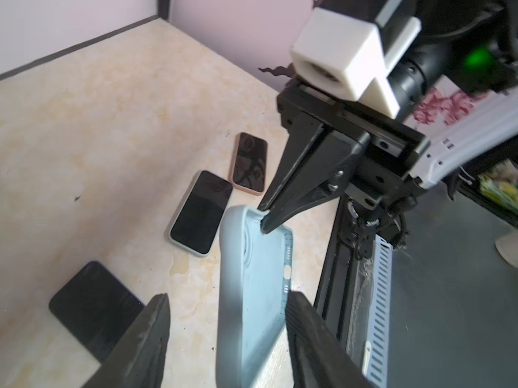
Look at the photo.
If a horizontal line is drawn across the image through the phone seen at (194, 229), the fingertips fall below it.
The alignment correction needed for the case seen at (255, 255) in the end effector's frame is 2.0 cm right and 3.1 cm down.
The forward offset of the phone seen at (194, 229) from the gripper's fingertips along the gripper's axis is 26.2 cm.
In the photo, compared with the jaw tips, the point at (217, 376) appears lower.
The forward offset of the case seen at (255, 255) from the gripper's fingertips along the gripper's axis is 5.7 cm.
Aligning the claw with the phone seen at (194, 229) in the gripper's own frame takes 4.9 cm left and 18.1 cm down.
